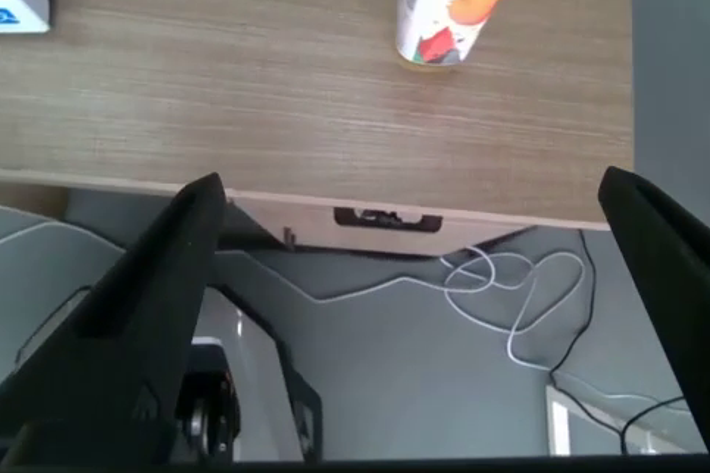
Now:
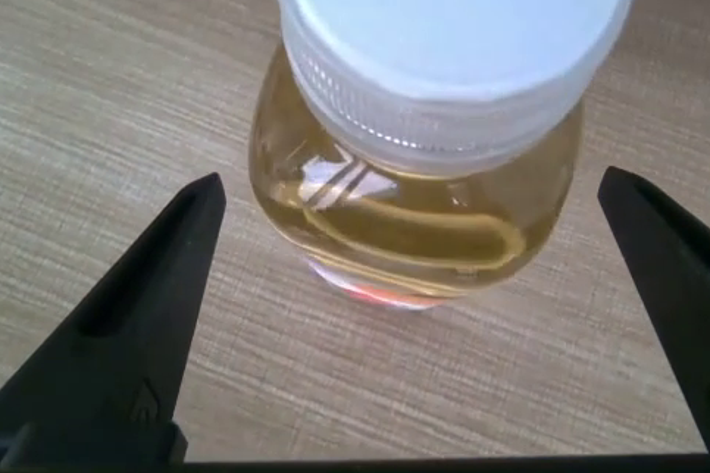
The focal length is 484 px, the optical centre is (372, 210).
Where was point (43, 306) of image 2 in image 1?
[250, 118]
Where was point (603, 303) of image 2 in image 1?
[545, 45]
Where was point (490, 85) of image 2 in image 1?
out of view
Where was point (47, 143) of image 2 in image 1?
[211, 31]
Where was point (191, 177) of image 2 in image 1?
[306, 30]
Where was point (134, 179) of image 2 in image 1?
[273, 39]
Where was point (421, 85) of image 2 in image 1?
out of view
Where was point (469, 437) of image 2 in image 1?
[497, 124]
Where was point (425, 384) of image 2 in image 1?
[468, 105]
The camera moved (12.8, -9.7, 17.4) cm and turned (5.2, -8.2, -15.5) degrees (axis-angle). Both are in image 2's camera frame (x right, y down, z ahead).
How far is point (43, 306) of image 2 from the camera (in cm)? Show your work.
Match in image 1: (250, 118)
Lens distortion: small
Corrected for the turn = (250, 118) rotated by (-5.2, 8.2, 15.5) degrees = (344, 145)
Disparity in x = 344 - 43 = 301 px
Pixels from centre = 344 - 372 = -28 px
Depth = (focal length · move right - pixels from centre · move ahead) / disparity = (484 · 12.8 - (-28) · 17.4) / 301 = (6195.2 - (-487.2)) / 301 = 6682.4 / 301 = 22.2 cm
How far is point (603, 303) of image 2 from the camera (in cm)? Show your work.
Match in image 1: (545, 45)
Lens distortion: small
Corrected for the turn = (545, 45) rotated by (-5.2, 8.2, 15.5) degrees = (657, 146)
Disparity in y = 146 - 303 = -157 px
Pixels from centre = 146 - 210 = -64 px
Depth = (focal length · move down - pixels from centre · move ahead) / disparity = (484 · (-9.7) - (-64) · 17.4) / (-157) = (-4694.8 - (-1113.6)) / (-157) = -3581.2 / (-157) = 22.8 cm
